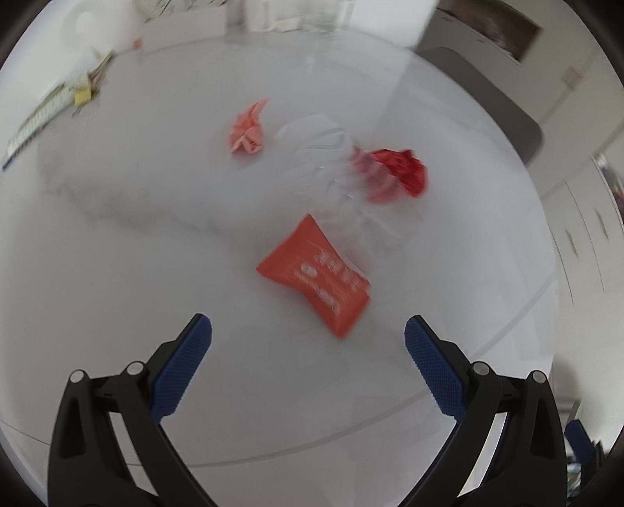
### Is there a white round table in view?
yes

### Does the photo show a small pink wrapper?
yes

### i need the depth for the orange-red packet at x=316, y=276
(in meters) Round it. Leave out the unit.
0.16

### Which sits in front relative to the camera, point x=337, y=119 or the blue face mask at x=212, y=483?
blue face mask not found

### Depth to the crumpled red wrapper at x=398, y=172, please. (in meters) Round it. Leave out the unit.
0.19

